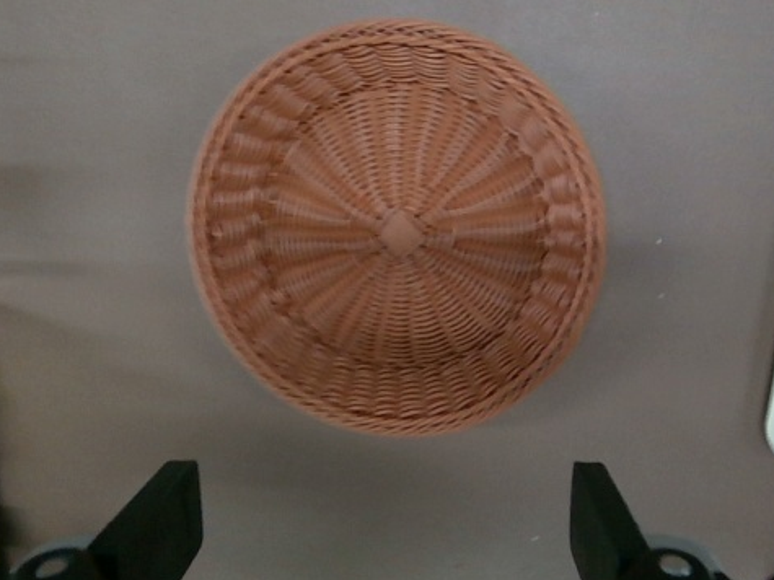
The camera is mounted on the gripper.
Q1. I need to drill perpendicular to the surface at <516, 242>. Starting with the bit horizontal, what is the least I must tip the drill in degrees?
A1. 81 deg.

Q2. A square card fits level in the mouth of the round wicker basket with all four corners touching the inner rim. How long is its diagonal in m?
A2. 0.273 meters.

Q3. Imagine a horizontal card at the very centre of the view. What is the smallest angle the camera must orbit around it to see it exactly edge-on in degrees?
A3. 73 deg.

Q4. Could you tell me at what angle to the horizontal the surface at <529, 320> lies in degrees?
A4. 52 deg.

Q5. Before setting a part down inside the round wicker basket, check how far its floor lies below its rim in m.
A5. 0.048 meters.

